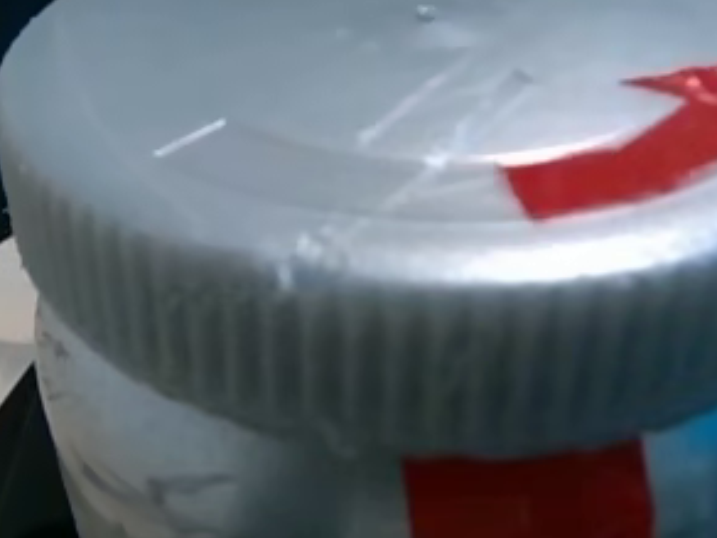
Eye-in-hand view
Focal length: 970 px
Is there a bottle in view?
Yes

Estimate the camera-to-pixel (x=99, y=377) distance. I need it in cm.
6.4 centimeters

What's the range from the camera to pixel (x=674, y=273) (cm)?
5.3 centimeters

